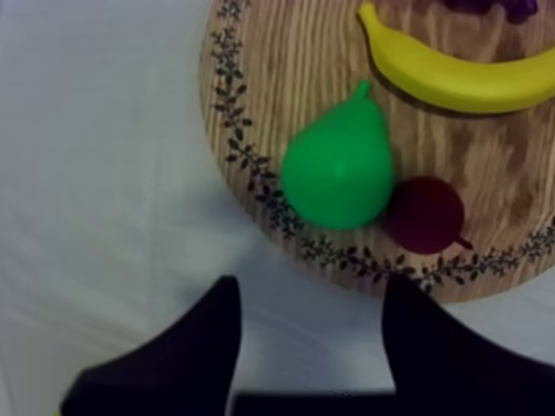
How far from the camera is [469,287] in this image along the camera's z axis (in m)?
0.29

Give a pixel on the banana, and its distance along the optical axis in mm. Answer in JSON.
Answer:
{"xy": [478, 79], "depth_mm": 234}

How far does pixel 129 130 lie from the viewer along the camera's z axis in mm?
335

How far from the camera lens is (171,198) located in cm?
33.8

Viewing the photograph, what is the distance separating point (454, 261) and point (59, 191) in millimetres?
346

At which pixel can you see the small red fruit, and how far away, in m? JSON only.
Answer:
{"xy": [423, 212], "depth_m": 0.255}

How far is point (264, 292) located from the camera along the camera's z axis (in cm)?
33.7

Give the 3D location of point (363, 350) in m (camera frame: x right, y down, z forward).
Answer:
(0.069, 0.115, 0.329)

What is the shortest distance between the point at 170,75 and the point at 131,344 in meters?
0.25

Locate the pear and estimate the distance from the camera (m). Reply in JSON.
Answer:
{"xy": [338, 170], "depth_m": 0.247}

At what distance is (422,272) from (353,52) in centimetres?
16.5

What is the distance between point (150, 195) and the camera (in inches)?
13.45

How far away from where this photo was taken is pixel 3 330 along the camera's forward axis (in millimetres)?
437

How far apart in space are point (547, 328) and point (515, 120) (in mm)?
172

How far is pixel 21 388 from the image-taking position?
45.8 centimetres

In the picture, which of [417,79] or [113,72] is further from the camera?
[113,72]

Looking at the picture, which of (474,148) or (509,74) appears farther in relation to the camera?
(474,148)

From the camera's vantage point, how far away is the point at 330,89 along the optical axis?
11.44 inches

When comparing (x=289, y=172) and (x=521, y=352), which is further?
(x=521, y=352)

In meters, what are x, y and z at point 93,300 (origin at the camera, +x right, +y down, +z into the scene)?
(-0.179, 0.089, 0.381)
